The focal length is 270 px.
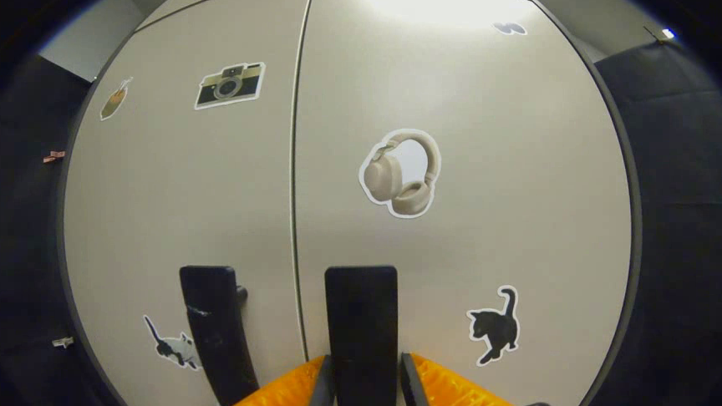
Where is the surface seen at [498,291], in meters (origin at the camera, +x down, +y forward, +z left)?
(0.054, 0.129, -0.078)

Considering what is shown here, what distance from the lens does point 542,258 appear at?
131 mm

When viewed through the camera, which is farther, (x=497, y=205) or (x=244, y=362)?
(x=497, y=205)

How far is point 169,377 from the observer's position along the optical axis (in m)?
0.121

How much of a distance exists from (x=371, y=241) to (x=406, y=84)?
0.349ft

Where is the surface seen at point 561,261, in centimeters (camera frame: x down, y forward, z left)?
(3.7, 13.1, -12.7)

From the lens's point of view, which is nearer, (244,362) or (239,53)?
(244,362)

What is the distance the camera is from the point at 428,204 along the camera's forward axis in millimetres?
138

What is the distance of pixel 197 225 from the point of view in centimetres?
13.4

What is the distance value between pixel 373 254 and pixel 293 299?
1.99 inches

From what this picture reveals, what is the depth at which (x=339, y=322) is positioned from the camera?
0.352 feet

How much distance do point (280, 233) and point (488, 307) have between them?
0.125m

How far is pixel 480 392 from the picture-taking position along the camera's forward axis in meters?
0.073

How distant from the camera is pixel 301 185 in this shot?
138 millimetres

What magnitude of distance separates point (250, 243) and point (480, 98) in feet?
0.547

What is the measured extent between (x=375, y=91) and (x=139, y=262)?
0.642 feet

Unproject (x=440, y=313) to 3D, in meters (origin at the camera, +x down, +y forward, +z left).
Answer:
(0.067, 0.128, -0.044)

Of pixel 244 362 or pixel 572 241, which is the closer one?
pixel 244 362

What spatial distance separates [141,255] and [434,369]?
0.194 metres

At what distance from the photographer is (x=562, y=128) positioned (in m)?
0.142

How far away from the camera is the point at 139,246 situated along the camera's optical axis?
0.435 ft
